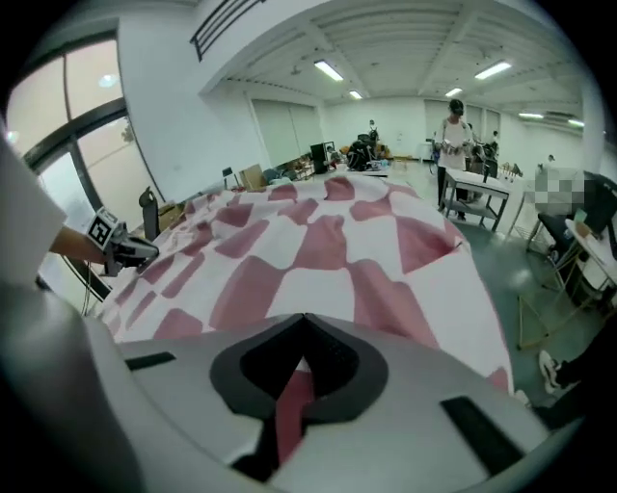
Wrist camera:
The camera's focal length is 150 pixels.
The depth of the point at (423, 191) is 2.53 m.
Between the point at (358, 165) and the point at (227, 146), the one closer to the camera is the point at (358, 165).
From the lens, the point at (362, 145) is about 1.30 m away.
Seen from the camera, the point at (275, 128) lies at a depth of 3.33 m.
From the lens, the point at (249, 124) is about 2.55 m away.
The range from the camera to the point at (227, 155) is 2.36 m.
